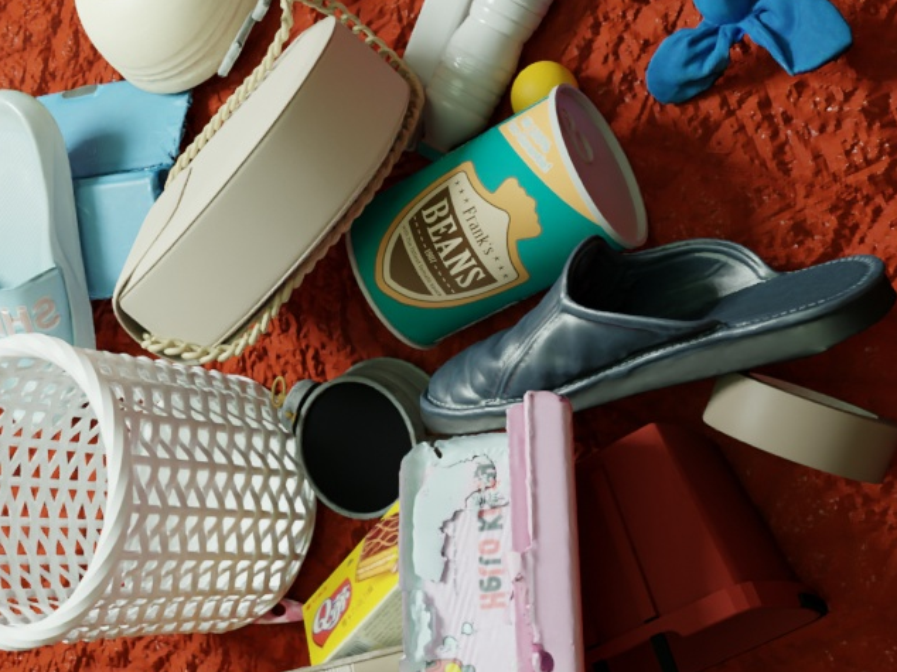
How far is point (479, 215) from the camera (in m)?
0.705
